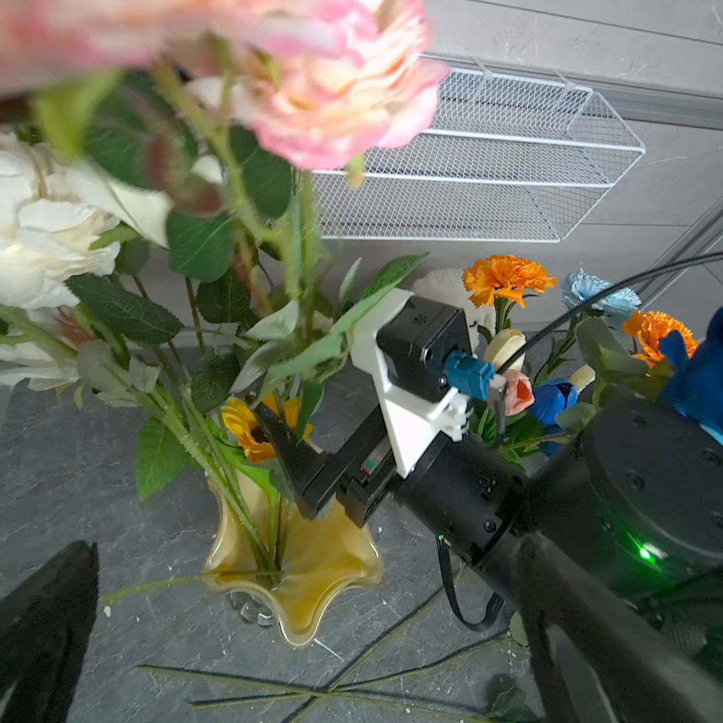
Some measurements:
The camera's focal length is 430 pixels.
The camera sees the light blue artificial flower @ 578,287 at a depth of 381 millimeters.
